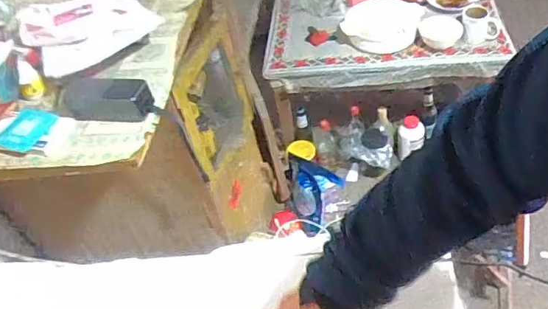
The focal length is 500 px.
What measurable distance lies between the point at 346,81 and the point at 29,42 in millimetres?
904

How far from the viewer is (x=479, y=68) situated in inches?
58.76

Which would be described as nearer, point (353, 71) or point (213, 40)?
point (213, 40)

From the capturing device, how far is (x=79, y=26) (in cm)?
101.2

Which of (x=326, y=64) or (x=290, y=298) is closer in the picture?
(x=290, y=298)

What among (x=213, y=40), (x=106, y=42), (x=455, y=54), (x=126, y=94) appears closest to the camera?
(x=126, y=94)

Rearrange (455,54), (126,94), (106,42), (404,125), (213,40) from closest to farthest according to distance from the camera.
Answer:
(126,94) → (106,42) → (213,40) → (455,54) → (404,125)

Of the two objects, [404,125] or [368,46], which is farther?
[404,125]

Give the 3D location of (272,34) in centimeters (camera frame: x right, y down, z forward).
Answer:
(-0.4, -40.7, 167.3)

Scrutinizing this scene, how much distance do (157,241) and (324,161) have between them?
69.5cm

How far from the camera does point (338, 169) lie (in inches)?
70.55

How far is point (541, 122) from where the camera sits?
12.85 inches

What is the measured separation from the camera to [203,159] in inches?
45.27

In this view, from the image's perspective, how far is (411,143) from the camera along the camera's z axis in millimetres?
1769

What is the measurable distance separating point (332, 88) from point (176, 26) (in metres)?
0.708

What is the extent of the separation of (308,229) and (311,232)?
0.042 ft

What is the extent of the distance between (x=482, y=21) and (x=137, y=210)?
3.778 feet

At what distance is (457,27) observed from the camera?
1.518m

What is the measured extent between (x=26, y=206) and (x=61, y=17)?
417 mm

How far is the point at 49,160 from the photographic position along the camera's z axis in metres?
0.810

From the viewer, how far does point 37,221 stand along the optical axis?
1.199 meters

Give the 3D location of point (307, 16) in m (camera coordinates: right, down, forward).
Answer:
(0.119, -0.484, 1.719)

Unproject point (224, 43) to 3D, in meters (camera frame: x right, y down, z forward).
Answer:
(-0.118, -0.272, 1.219)
